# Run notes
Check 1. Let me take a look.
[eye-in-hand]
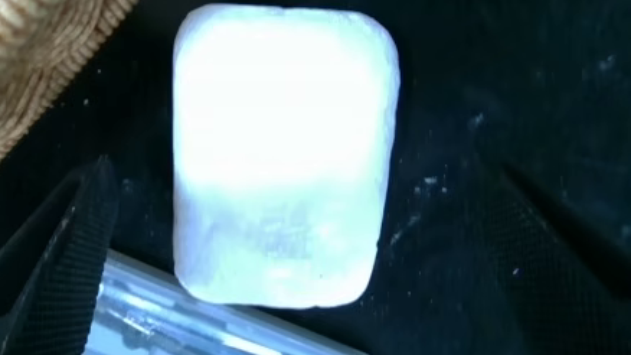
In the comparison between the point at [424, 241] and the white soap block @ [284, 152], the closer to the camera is the white soap block @ [284, 152].
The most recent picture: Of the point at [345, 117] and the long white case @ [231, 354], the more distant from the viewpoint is the long white case @ [231, 354].
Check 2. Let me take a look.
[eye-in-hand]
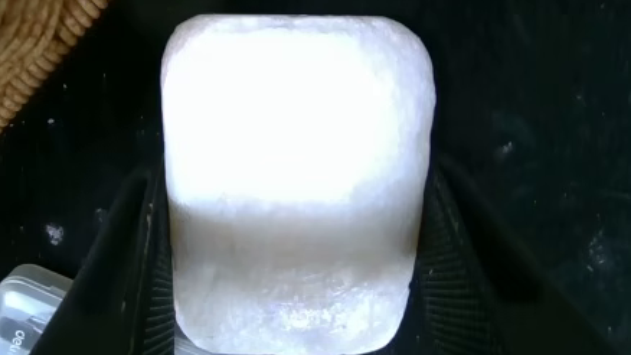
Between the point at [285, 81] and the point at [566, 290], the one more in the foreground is the point at [285, 81].
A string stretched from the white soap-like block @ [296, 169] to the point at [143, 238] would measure 3.6 cm.
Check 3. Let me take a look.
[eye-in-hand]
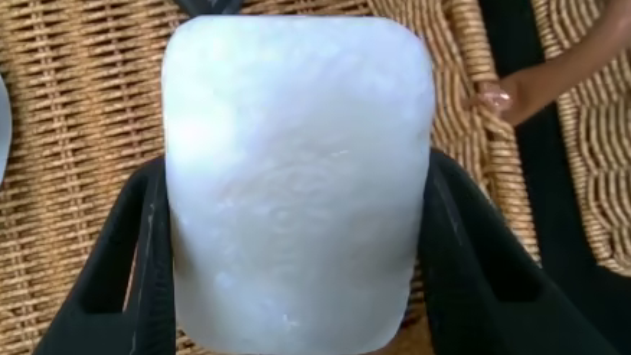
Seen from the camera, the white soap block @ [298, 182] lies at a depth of 10.7 cm.
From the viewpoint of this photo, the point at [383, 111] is 10.6 cm away.
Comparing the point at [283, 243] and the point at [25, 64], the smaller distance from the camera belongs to the point at [283, 243].
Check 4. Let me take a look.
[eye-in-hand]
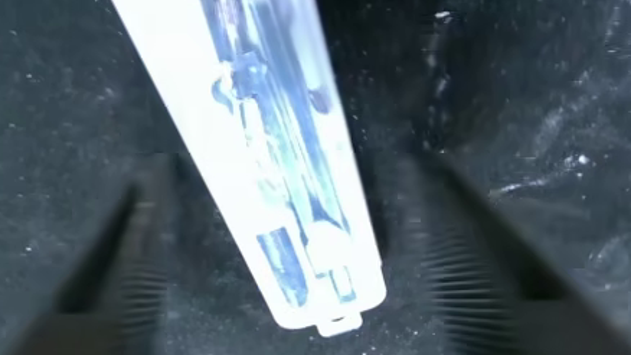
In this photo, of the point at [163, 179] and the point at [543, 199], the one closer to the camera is the point at [163, 179].
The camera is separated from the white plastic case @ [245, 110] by 10.2 cm.
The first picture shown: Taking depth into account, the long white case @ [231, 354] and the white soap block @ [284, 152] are 7.6 cm apart.
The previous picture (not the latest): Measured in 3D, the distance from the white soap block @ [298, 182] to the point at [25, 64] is 15.4 cm.
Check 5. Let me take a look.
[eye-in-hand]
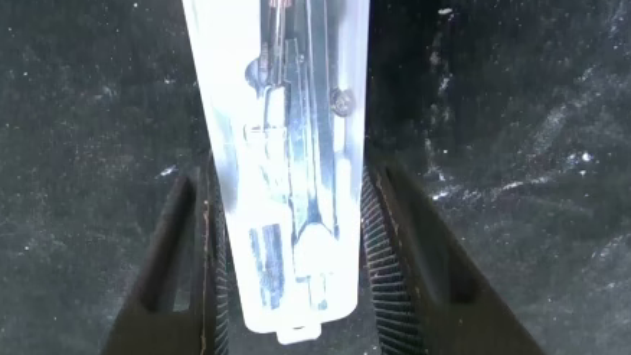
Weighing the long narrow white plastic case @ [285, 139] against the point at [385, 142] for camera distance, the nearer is the long narrow white plastic case @ [285, 139].
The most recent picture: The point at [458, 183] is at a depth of 14.2 cm.
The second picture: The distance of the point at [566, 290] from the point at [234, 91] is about 11.7 cm.
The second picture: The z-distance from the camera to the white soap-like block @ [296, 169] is 10.4 cm.
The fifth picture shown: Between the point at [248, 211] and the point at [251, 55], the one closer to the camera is the point at [251, 55].
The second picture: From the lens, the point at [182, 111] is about 9.7 cm away.
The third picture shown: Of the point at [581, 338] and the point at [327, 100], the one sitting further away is the point at [327, 100].
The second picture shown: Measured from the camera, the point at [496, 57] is 12.0 cm away.
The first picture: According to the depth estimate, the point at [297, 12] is 11.6 cm from the camera.
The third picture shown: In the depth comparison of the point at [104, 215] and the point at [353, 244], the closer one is the point at [353, 244].
